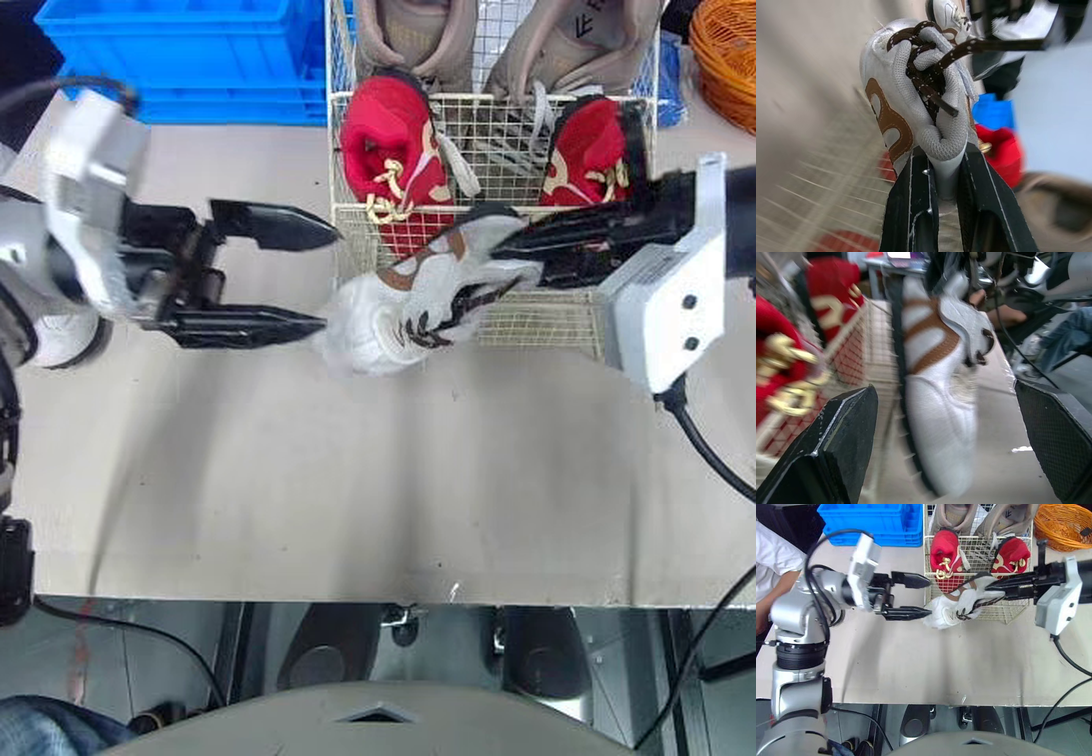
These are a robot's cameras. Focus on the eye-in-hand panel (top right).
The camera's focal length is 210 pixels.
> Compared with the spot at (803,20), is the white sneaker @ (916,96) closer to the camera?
yep
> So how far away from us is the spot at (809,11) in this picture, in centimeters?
22.8 centimeters
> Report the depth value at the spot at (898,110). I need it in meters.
0.097 meters
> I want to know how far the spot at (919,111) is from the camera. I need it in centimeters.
8.4 centimeters
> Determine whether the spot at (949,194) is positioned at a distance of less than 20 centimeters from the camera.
yep
